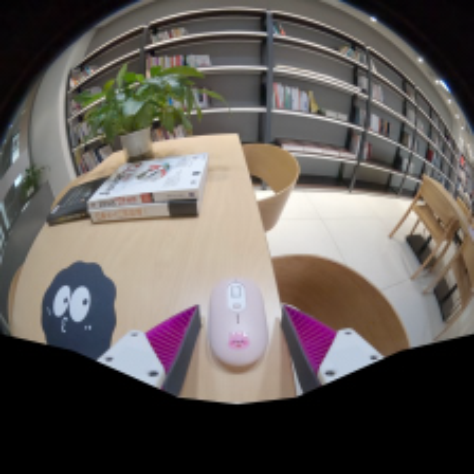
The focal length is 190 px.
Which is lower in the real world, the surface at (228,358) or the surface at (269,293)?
surface at (269,293)
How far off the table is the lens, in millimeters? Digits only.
207
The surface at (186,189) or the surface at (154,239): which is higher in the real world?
surface at (186,189)
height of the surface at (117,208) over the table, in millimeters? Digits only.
29
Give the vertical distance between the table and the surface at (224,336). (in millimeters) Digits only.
35
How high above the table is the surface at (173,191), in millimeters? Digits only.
49
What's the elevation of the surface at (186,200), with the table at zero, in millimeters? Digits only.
32
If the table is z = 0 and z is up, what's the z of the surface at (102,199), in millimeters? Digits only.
51
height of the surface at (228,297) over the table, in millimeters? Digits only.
31
